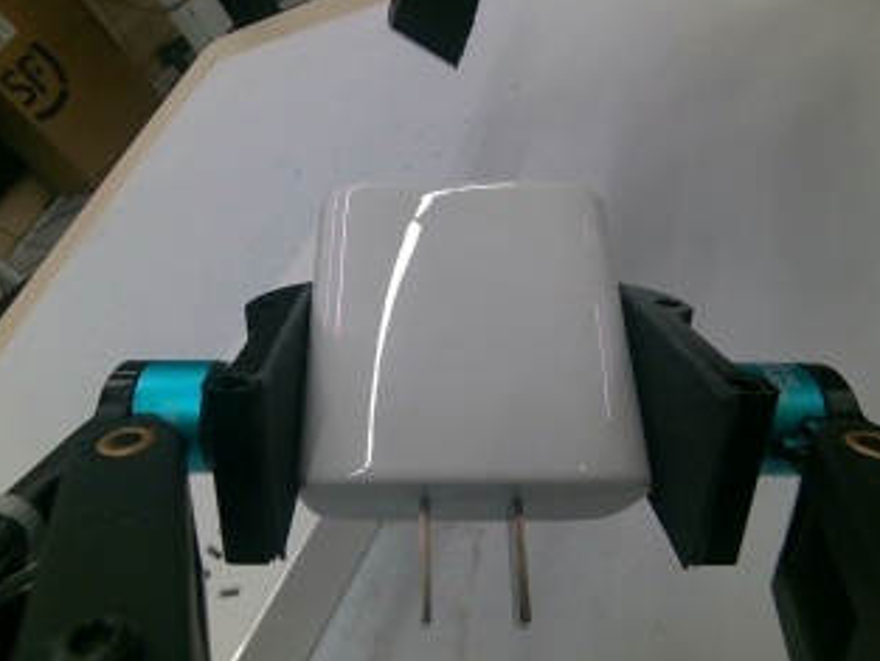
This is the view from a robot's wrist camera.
the charger block at column 470, row 409, width
Answer in cm. 5.0 centimetres
What's the depth to the charger block at column 470, row 409 in cm? 9.1 centimetres
